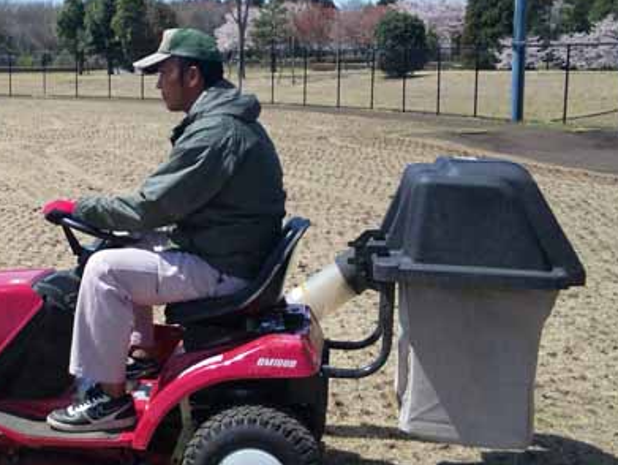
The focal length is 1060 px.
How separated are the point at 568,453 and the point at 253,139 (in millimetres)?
2305

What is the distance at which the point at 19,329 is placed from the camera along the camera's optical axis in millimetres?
4188

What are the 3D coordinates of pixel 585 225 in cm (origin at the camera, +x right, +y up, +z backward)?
(292, 8, -1174)

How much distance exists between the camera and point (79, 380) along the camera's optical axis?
13.6 feet

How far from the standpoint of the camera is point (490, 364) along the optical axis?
162 inches

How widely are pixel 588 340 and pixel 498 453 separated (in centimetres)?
215

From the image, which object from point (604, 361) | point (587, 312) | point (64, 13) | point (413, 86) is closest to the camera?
point (604, 361)

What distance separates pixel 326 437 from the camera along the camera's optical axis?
5.32m

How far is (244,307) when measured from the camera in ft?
13.5

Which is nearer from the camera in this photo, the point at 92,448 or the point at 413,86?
the point at 92,448

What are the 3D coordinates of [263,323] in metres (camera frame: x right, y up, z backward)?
(-0.18, -0.36, -4.25)

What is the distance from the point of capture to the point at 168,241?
13.9ft

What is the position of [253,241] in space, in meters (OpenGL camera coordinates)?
(-0.22, -0.03, -4.17)

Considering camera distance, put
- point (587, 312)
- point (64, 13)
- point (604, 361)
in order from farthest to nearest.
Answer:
1. point (64, 13)
2. point (587, 312)
3. point (604, 361)

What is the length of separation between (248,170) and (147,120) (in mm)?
24802

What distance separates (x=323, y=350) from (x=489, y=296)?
2.47ft

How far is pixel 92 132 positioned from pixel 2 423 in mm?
20312

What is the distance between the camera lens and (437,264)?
158 inches

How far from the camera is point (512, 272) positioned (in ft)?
13.0

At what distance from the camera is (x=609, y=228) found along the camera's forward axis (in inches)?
456

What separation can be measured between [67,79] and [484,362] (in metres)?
56.0

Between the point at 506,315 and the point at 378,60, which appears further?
the point at 378,60

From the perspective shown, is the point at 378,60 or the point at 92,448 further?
the point at 378,60
